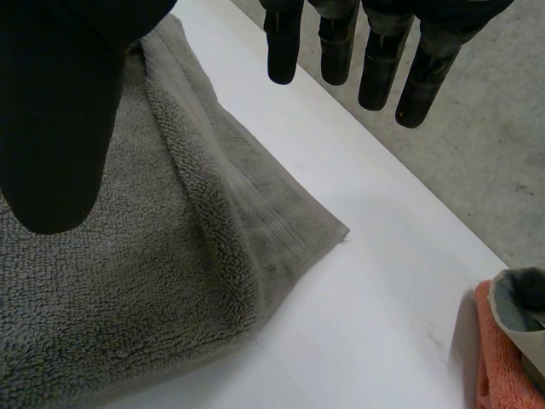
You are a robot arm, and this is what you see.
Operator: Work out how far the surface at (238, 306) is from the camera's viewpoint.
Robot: About 19.0 cm
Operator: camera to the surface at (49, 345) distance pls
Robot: About 13.7 cm
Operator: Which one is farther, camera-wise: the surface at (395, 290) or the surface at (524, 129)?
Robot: The surface at (524, 129)
